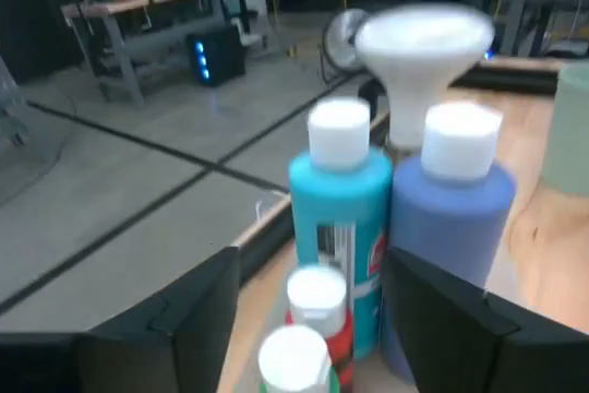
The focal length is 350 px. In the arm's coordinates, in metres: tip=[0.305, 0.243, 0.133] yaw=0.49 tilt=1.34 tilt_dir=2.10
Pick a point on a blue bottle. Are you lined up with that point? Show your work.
Blue bottle: pixel (453, 207)
Spot straight below the gripper: (327, 349)
Error right in the picture ≈ 0.056 m
Error up in the picture ≈ 0.035 m
Picture right, in the arm's axes = (cos(yaw), sin(yaw)) = (cos(0.49), sin(0.49)) = (0.882, 0.471)
Picture up, in the arm's axes = (-sin(yaw), cos(yaw)) = (-0.471, 0.882)
Move = error right × picture right + error up × picture up = 0.056 × (0.882, 0.471) + 0.035 × (-0.471, 0.882) = (0.033, 0.057) m
New position = tip + move = (0.305, 0.243) + (0.033, 0.057) = (0.338, 0.300) m
Length of the move = √(0.033² + 0.057²) = 0.066 m
Lined up (within 0.02 m)? 0.066 ≥ 0.02, so no
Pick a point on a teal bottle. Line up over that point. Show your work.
Teal bottle: pixel (339, 207)
Spot straight below the gripper: (327, 349)
Error right in the picture ≈ 0.012 m
Error up in the picture ≈ 0.048 m
Picture right, in the arm's axes = (cos(yaw), sin(yaw)) = (cos(0.49), sin(0.49)) = (0.882, 0.471)
Picture up, in the arm's axes = (-sin(yaw), cos(yaw)) = (-0.471, 0.882)
Move = error right × picture right + error up × picture up = 0.012 × (0.882, 0.471) + 0.048 × (-0.471, 0.882) = (-0.012, 0.048) m
New position = tip + move = (0.305, 0.243) + (-0.012, 0.048) = (0.293, 0.291) m
Length of the move = √((-0.012)² + 0.048²) = 0.049 m
Lined up before the move (within 0.02 m)? 0.049 ≥ 0.02, so no
